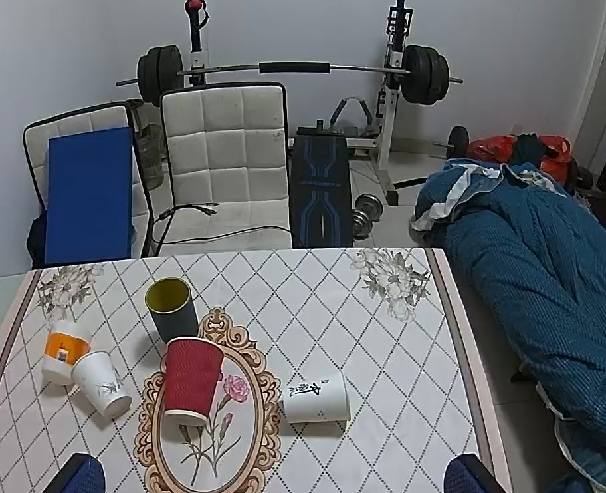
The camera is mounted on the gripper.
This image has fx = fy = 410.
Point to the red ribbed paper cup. (191, 379)
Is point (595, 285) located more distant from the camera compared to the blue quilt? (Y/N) Y.
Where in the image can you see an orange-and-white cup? (65, 351)
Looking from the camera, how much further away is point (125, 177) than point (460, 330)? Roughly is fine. 19 inches.
